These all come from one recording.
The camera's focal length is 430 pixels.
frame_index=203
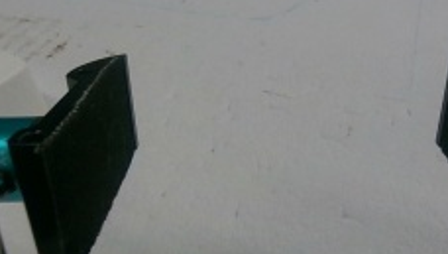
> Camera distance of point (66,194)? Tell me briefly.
The range from the camera to point (66,194) is 0.078m.
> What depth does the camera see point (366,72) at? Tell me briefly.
In this image, the depth of point (366,72) is roughly 0.209m.
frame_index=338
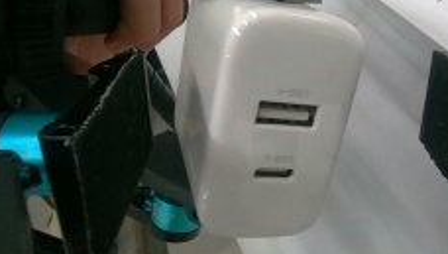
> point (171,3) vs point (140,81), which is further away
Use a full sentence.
In this photo, of point (171,3) and point (140,81), the more distant one is point (171,3).
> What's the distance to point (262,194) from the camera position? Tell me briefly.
The picture puts point (262,194) at a depth of 0.087m.
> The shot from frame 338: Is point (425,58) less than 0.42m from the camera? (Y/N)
Y
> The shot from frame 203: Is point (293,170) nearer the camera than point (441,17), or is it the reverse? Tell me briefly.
Depth-wise, of point (293,170) and point (441,17), the nearer is point (293,170).
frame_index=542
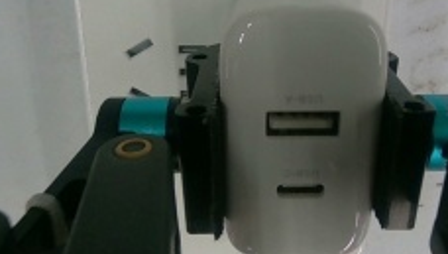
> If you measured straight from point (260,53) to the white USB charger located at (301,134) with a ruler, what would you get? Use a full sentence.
The distance separating point (260,53) and the white USB charger located at (301,134) is roughly 0.014m.
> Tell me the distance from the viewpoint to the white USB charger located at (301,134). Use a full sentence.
In this image, the depth of the white USB charger located at (301,134) is roughly 0.067m.
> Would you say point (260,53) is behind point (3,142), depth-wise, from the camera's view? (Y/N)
N
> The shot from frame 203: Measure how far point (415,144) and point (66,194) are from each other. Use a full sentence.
In the real scene, point (415,144) and point (66,194) are separated by 0.141m, point to point.
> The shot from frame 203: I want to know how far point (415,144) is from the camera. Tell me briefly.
The distance between the lens and point (415,144) is 0.170m.
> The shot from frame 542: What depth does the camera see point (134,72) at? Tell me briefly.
The depth of point (134,72) is 0.120m.
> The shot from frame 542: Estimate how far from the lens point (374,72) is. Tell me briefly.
From the lens, point (374,72) is about 0.067m away.
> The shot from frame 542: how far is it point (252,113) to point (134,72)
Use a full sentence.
The vector from point (252,113) to point (134,72) has a length of 0.062m.
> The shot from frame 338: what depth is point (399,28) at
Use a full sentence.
From where the picture was taken, point (399,28) is about 0.202m away.
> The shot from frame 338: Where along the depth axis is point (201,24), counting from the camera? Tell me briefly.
The range from the camera to point (201,24) is 0.094m.
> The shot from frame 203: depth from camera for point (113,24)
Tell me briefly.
In camera coordinates, point (113,24) has a depth of 0.264m.
